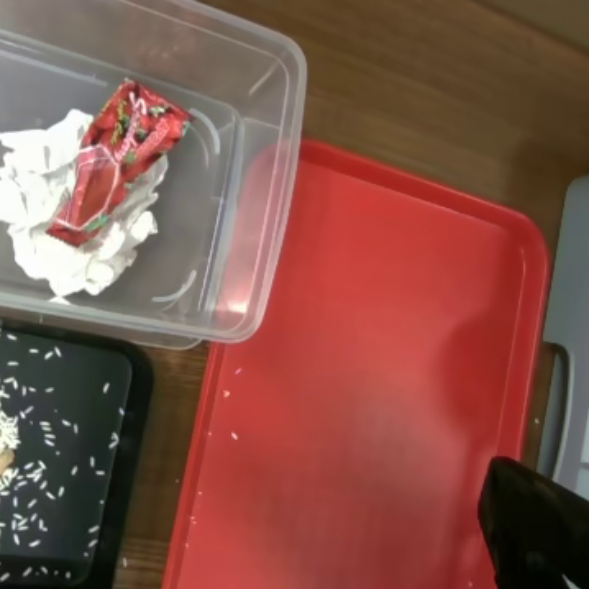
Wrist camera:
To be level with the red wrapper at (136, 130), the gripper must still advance 306 mm.
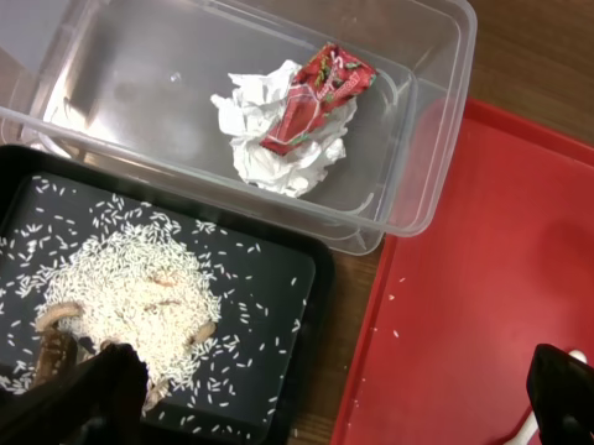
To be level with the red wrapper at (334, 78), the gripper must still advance 301 mm.
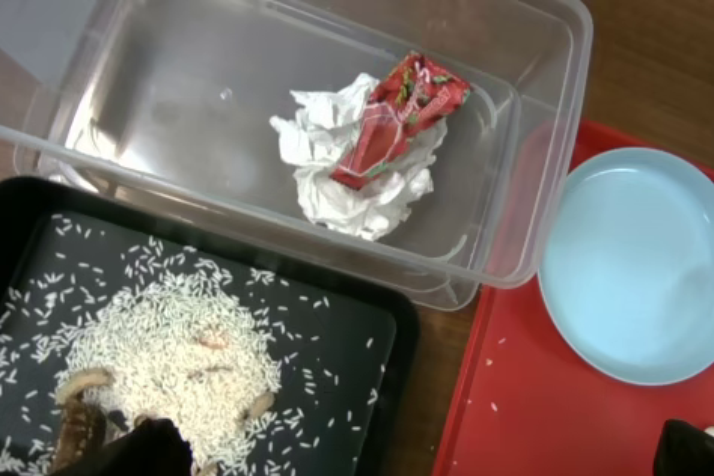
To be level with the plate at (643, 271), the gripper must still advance 284 mm.
